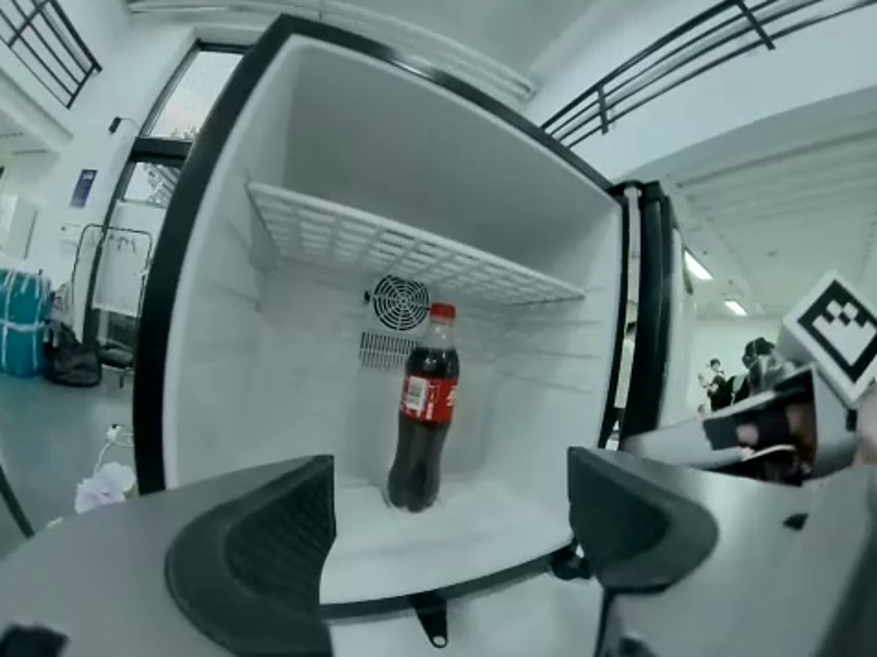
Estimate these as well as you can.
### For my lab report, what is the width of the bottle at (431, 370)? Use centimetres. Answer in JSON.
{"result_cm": 5.5}

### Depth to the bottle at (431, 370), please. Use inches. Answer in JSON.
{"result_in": 11.9}

